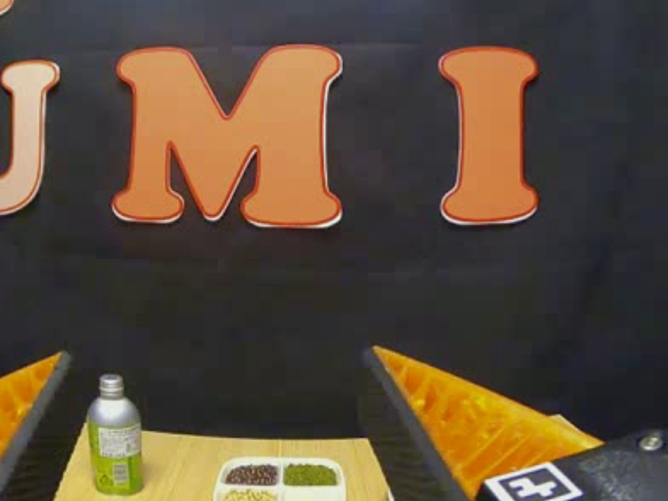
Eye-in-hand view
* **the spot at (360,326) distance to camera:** 35.2 inches.
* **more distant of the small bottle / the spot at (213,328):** The spot at (213,328).
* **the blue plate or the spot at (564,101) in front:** Not in view.
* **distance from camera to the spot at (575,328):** 35.3 inches.
